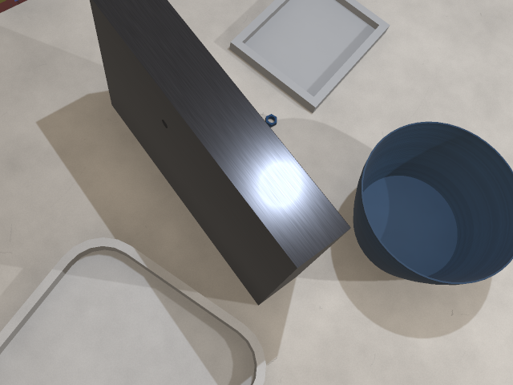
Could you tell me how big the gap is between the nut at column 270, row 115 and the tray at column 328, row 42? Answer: 28 millimetres
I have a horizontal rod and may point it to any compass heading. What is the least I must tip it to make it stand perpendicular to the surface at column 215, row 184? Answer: 0°
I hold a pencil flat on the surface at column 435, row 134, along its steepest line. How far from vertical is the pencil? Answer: 10°
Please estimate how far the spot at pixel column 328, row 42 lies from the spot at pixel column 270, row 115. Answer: 102 millimetres
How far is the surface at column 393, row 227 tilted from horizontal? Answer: 0°
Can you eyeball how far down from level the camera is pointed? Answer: 68°
